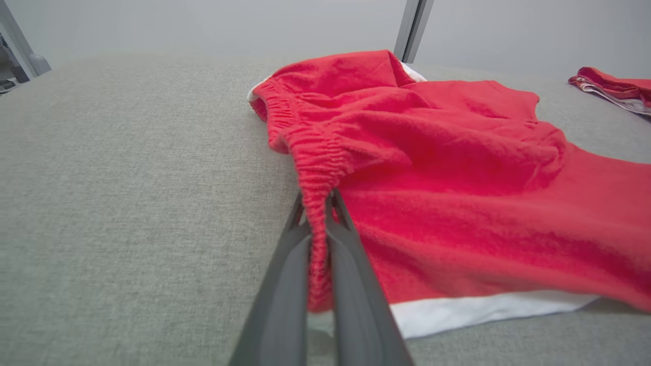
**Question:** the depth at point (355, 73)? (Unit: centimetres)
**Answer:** 22

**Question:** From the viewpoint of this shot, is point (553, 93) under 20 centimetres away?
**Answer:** no

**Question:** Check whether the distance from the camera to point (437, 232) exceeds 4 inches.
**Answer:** yes

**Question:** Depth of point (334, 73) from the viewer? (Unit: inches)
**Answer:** 9

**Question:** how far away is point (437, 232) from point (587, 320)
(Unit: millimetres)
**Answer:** 98

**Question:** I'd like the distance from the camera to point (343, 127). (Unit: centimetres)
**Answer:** 14

